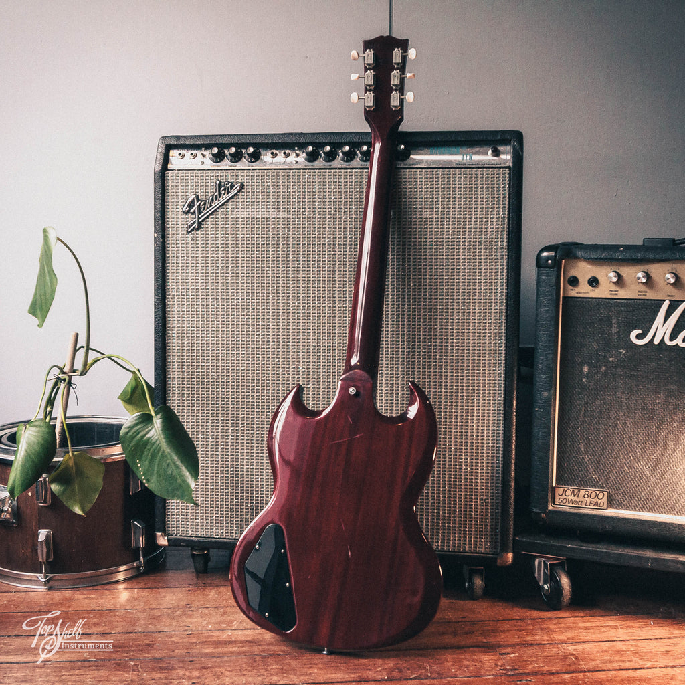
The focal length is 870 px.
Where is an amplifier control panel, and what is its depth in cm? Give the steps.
Pixel: (334, 154)
Edges: (169, 158), (509, 154)
Size in pixels = √((509 - 169)² + (158 - 154)²) = 340 px
Actual size ≈ 61.1 cm
Distance from the camera = focal length · actual size / size in pixels = 870 · 61.1 / 340 = 156.3 cm
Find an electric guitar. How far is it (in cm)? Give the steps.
Pixel: (350, 459)
Edges: (330, 648), (395, 39)
Size in pixels = √((395 - 330)² + (648 - 39)²) = 612 px
Actual size ≈ 97.2 cm
Distance from the camera = focal length · actual size / size in pixels = 870 · 97.2 / 612 = 138.2 cm
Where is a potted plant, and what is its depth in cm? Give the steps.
Pixel: (136, 436)
Edges: (44, 229), (165, 498)
Size in pixels = √((165 - 44)² + (498 - 229)²) = 295 px
Actual size ≈ 48.9 cm
Distance from the camera = focal length · actual size / size in pixels = 870 · 48.9 / 295 = 144.2 cm
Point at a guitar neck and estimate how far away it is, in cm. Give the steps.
Pixel: (376, 201)
Edges: (365, 370), (390, 36)
Size in pixels = √((390 - 365)² + (370 - 36)²) = 335 px
Actual size ≈ 57.6 cm
Distance from the camera = focal length · actual size / size in pixels = 870 · 57.6 / 335 = 149.6 cm
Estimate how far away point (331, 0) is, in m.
1.894
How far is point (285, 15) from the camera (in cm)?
190.1
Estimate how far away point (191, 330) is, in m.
1.614
